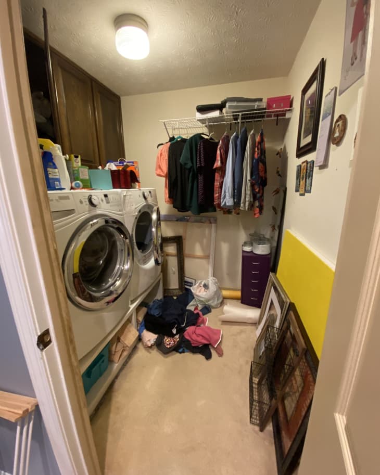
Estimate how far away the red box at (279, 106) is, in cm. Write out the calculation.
Endpoints: (266, 106), (292, 106)
Real size ≈ 22.9 cm
Apparent size = 292 - 266 = 26 px
Focal length ≈ 200 px
Depth = focal length × real size / apparent size = 200 × 22.9 / 26 = 176.2 cm
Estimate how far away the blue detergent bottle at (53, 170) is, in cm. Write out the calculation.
Endpoints: (45, 150), (55, 190)
Real size ≈ 24.2 cm
Apparent size = √((55 - 45)² + (190 - 150)²) = 41 px
Depth = focal length × real size / apparent size = 200 × 24.2 / 41 = 118.0 cm
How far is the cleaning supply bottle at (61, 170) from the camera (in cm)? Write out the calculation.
Endpoints: (54, 144), (68, 190)
Real size ≈ 30.3 cm
Apparent size = √((68 - 54)² + (190 - 144)²) = 48 px
Depth = focal length × real size / apparent size = 200 × 30.3 / 48 = 126.2 cm
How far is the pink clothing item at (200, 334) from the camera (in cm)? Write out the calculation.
Endpoints: (183, 334), (221, 337)
Real size ≈ 33.6 cm
Apparent size = √((221 - 183)² + (337 - 334)²) = 38 px
Depth = focal length × real size / apparent size = 200 × 33.6 / 38 = 176.8 cm
